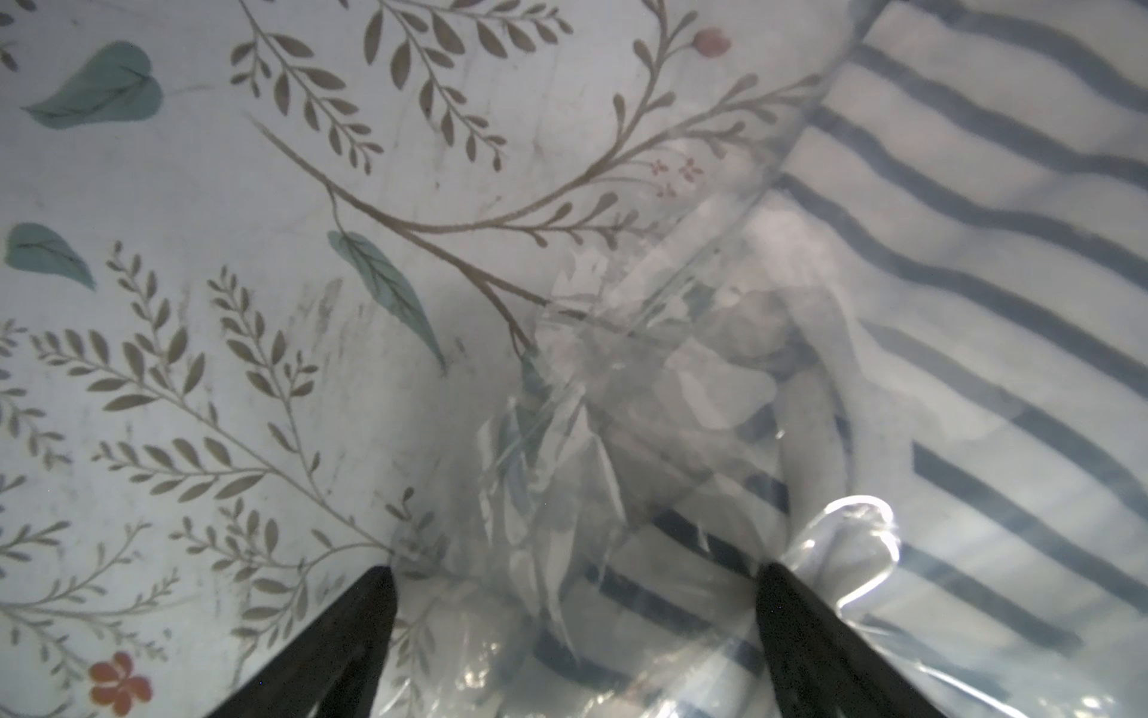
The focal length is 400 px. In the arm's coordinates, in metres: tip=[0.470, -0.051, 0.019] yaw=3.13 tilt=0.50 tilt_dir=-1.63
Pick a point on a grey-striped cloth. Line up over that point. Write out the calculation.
Grey-striped cloth: pixel (964, 216)
Going straight down, the gripper lands at: (573, 578)
Gap right in the image ≈ 0.090 m
Gap up in the image ≈ 0.080 m
Image right, in the arm's axes = (cos(yaw), sin(yaw)) = (cos(3.13), sin(3.13)) = (-1.000, 0.012)
Image up, in the arm's axes = (-sin(yaw), cos(yaw)) = (-0.012, -1.000)
Move = gap right × image right + gap up × image up = 0.090 × (-1.000, 0.012) + 0.080 × (-0.012, -1.000) = (-0.091, -0.079) m
Goal = tip + move = (0.470, -0.051) + (-0.091, -0.079) = (0.379, -0.130) m
Distance to move = √((-0.091)² + (-0.079)²) = 0.121 m
Already lined up (within 0.02 m)? 0.121 ≥ 0.02, so no
